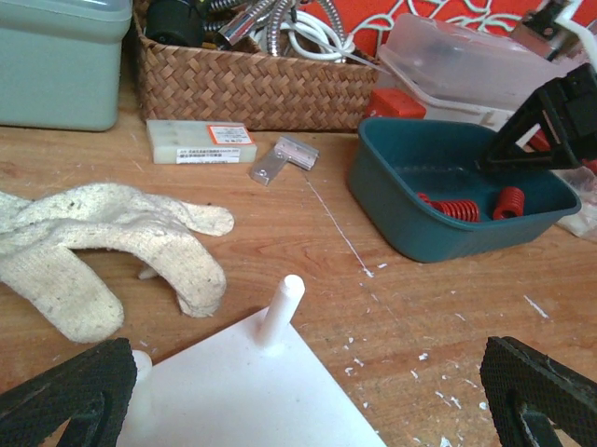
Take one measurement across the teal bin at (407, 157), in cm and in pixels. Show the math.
Real span ~ 24.9 cm
Edge pixels: (348, 186), (579, 200)
Apparent span = sqrt((579 - 348)**2 + (200 - 186)**2) = 231 px
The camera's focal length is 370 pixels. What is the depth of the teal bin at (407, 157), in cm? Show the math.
Depth = focal length * real span / apparent span = 370 * 24.9 / 231 = 39.9 cm
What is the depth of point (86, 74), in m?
0.284
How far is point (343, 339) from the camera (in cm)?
25.6
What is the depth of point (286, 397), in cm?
20.1
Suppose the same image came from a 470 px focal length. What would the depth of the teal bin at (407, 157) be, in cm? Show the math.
Depth = focal length * real span / apparent span = 470 * 24.9 / 231 = 50.7 cm
